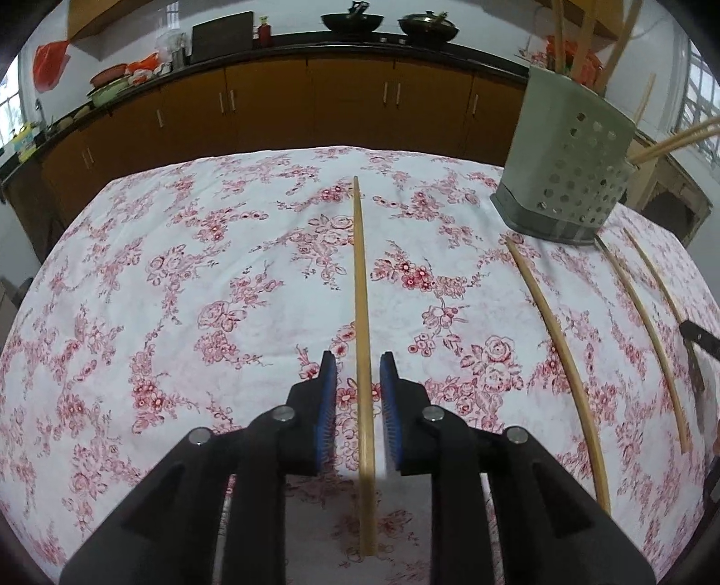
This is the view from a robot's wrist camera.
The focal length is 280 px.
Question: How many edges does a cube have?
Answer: Twelve

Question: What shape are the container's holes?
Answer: Round

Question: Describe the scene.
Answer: A gripper reaches over a table covered with a white cloth with a red floral pattern. Several long wooden sticks lie on the cloth, and more stand in a perforated container. Behind the table is a kitchen counter with brown cabinets and two pans on top.

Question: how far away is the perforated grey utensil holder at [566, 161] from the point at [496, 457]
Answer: 21 centimetres

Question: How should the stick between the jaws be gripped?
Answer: Gently, across its thin width

